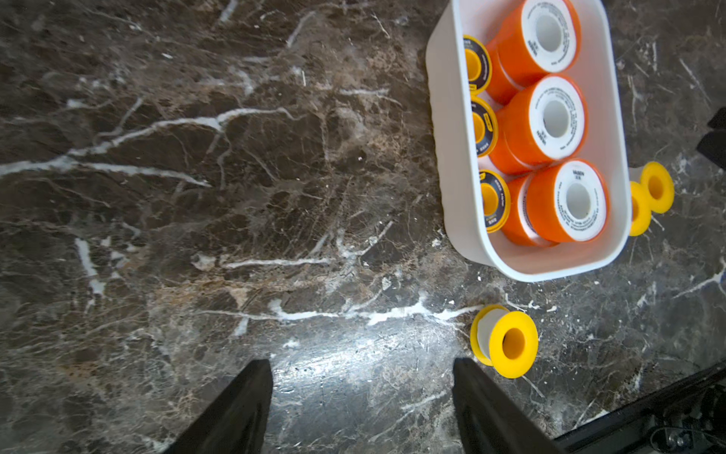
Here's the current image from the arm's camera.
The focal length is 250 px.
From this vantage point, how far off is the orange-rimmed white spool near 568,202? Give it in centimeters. 24.2
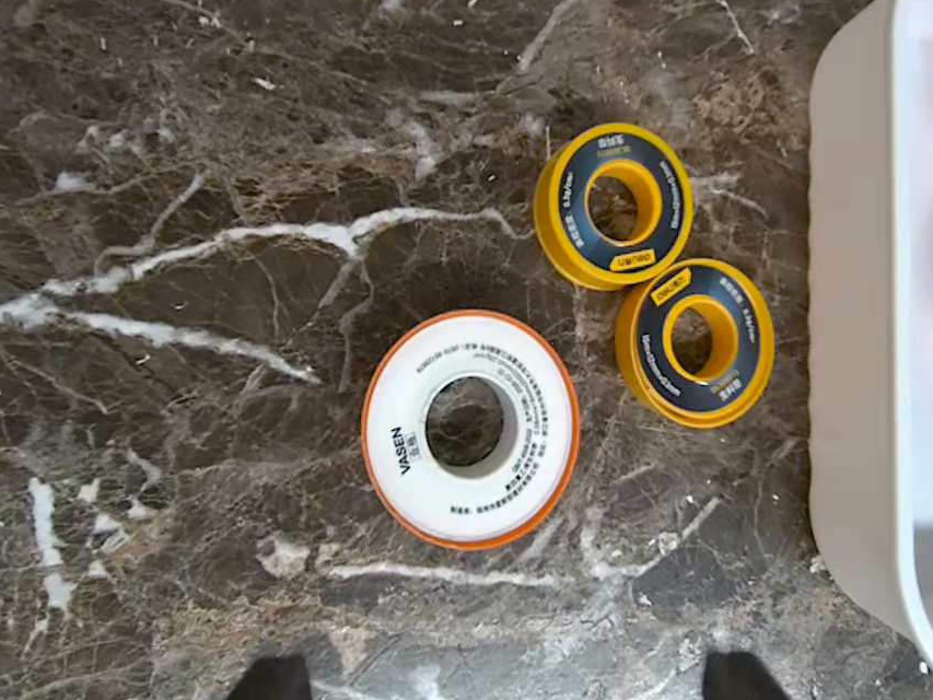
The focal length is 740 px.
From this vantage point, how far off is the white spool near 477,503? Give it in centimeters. 23.8
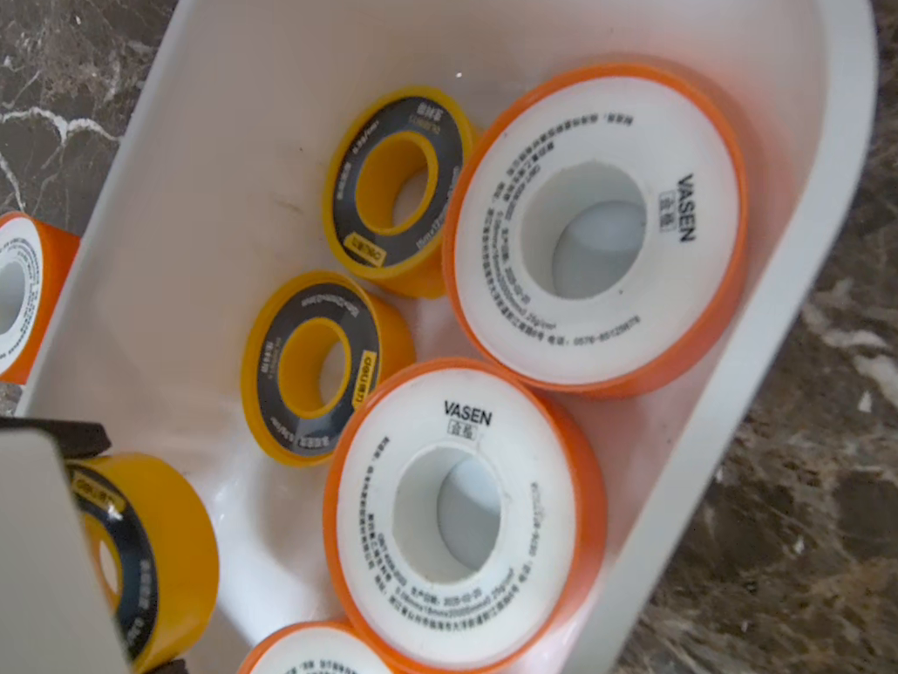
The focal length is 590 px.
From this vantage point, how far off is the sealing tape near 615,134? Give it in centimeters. 13.5
